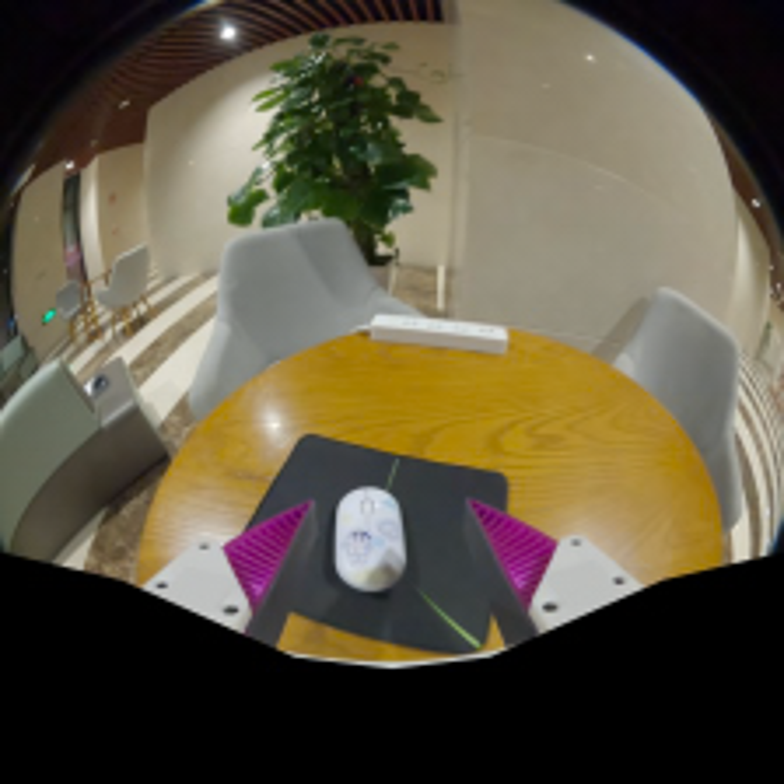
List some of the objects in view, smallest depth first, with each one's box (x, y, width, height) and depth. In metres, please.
1. black mouse pad: [248, 434, 260, 220], 0.210 m
2. white computer mouse: [332, 486, 74, 106], 0.223 m
3. white power strip: [371, 315, 137, 39], 0.524 m
4. gray chair: [189, 217, 231, 199], 0.991 m

